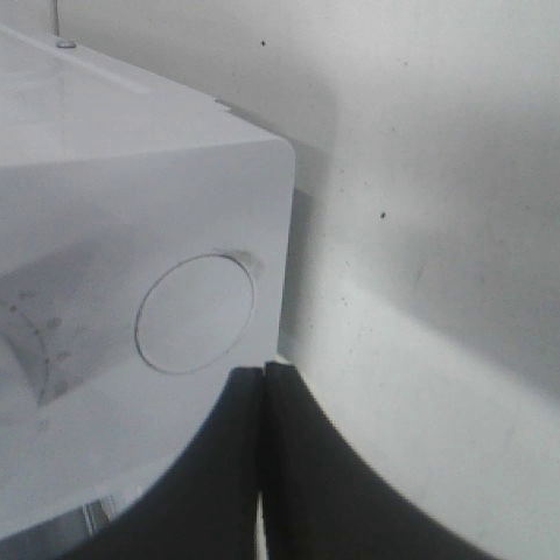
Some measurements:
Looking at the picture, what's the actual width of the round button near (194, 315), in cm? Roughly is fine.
3cm
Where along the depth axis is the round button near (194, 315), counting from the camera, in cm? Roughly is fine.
15cm
